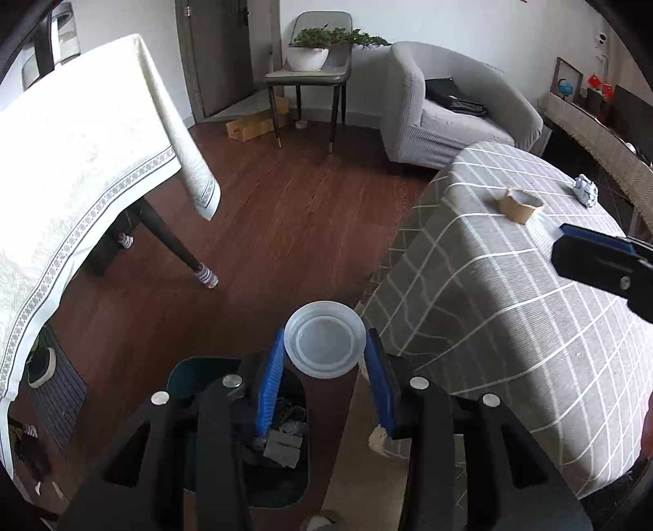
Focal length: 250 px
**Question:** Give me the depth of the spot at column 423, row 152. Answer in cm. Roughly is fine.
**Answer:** roughly 93 cm

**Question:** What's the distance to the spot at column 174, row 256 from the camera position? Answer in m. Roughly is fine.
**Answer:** roughly 0.82 m

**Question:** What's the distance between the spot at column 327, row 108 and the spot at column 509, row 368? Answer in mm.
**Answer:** roughly 1757 mm

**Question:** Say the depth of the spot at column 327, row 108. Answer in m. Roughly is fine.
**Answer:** roughly 1.44 m

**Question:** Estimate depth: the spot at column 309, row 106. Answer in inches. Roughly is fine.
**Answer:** roughly 57 in

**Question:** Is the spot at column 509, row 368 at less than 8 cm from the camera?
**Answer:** no

